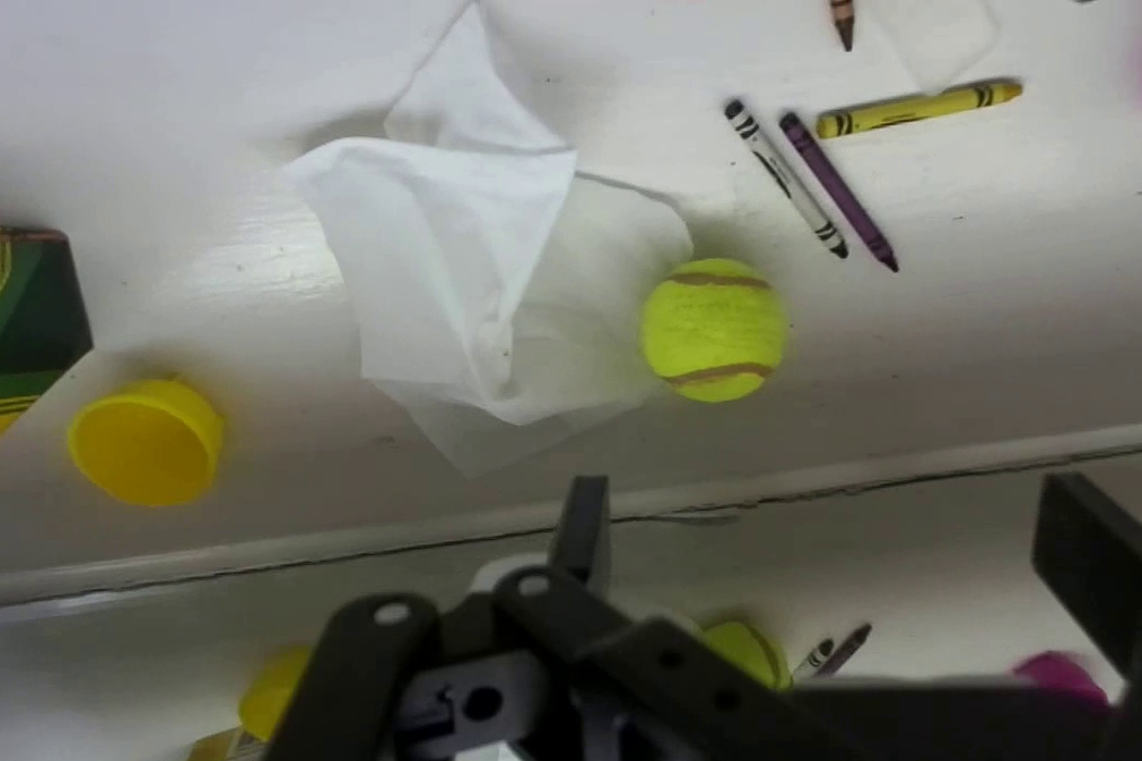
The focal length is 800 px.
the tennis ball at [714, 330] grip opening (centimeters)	6.1
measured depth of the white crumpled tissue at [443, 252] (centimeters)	35.9
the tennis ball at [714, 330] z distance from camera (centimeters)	32.8
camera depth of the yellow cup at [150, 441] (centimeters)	37.9
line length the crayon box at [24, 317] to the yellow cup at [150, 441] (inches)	3.2
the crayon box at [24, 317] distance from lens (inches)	12.5
